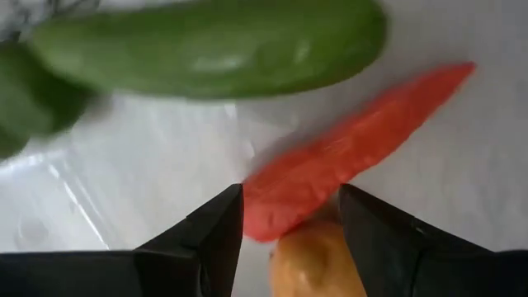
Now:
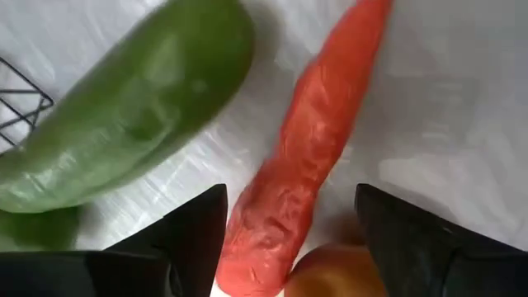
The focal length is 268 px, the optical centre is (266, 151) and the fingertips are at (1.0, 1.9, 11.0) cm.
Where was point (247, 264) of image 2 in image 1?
[270, 209]
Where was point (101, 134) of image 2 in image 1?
[197, 59]
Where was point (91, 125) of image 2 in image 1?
[194, 46]
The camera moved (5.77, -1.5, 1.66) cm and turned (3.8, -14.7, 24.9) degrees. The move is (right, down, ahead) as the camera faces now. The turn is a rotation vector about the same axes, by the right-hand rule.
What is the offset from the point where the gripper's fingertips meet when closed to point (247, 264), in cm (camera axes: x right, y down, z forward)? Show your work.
Match in image 1: (270, 209)
Lens distortion: small
Without the rotation = (270, 209) rotated by (-3.8, 14.7, -24.9) degrees = (369, 208)
Shift in x = 369 − 247 = 122 px
Pixels from centre = 369 − 266 = 103 px
Depth = (focal length × move right − pixels from centre × move ahead) ÷ shift = (268 × 5.77 − 103 × 1.66) ÷ 122 = (1546.36 − 170.98) ÷ 122 = 1375.38 ÷ 122 = 11.3 cm
Right of the camera = (x − centre x) × depth ÷ focal length = (247 − 266) × 11.3 ÷ 268 = -0.8 cm
Down from the camera = (y − centre y) × depth ÷ focal length = (264 − 151) × 11.3 ÷ 268 = 4.8 cm
Offset = (right, down, depth) − fingertips = (-0.8, 4.8, 11.3) − (1.0, 1.9, 11.0) = (-1.8, 2.9, 0.3) cm
Is that point where the fingertips would close? no
